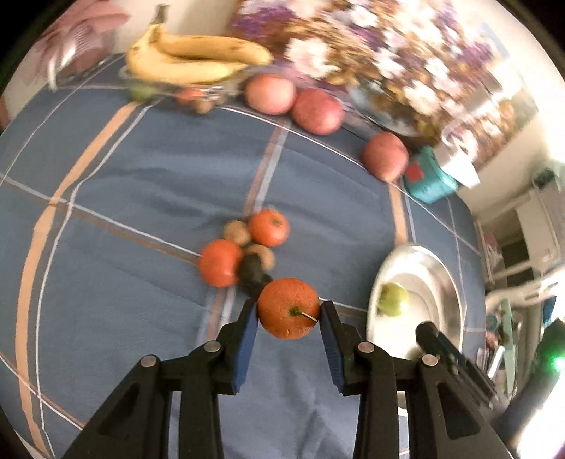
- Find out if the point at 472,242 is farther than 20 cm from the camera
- yep
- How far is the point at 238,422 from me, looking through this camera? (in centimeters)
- 14.4 cm from the camera.
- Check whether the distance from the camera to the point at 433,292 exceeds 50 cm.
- nope
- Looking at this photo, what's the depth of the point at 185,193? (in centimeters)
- 19.7 cm from the camera.
